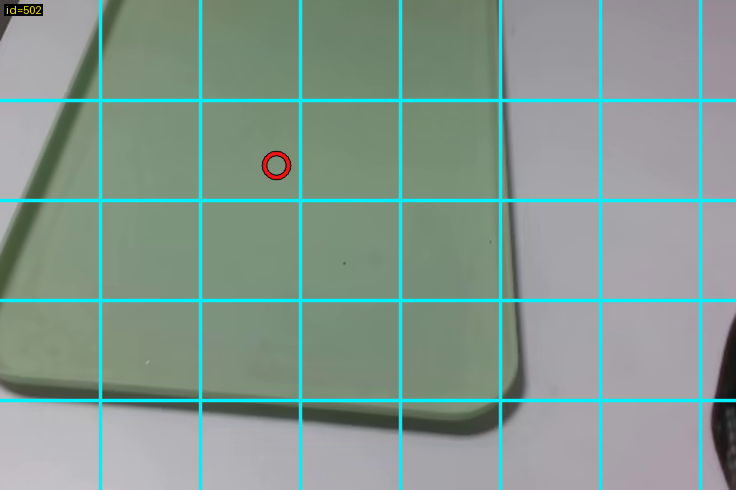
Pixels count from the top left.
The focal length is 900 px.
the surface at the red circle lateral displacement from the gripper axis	22 millimetres left
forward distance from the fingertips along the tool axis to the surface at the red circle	384 millimetres
